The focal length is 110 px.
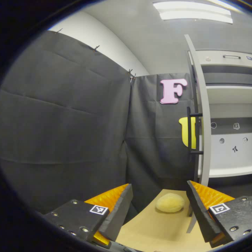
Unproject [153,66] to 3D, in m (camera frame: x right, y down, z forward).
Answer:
(0.639, -1.900, 2.635)

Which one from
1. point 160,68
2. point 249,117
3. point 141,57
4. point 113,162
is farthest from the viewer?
point 160,68

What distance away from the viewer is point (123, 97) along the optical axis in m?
1.199

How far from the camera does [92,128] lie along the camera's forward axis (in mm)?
859

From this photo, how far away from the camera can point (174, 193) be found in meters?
0.779

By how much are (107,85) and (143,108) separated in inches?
18.43

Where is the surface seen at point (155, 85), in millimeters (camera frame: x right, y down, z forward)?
(316, -537, 1180)

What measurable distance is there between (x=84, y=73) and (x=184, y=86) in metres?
0.983

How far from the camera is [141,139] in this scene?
106.8cm

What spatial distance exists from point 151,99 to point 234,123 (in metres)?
0.858

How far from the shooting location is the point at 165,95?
1086 mm

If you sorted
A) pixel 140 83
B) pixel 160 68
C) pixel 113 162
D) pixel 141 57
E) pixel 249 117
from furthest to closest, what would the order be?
pixel 160 68
pixel 141 57
pixel 140 83
pixel 113 162
pixel 249 117

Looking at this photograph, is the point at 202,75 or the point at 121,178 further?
the point at 121,178

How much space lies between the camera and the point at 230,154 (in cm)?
47.6

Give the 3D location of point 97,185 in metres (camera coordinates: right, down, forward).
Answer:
(-0.269, 0.539, 0.786)

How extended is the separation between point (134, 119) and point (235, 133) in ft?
3.045

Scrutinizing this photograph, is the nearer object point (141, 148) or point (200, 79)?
point (200, 79)

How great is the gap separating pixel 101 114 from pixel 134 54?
2305 millimetres

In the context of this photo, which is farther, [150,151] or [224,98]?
[150,151]

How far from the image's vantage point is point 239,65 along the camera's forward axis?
27.9cm

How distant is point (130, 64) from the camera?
211.3 cm

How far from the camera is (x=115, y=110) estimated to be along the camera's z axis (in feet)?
3.546

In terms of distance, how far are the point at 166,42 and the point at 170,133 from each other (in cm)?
221.6
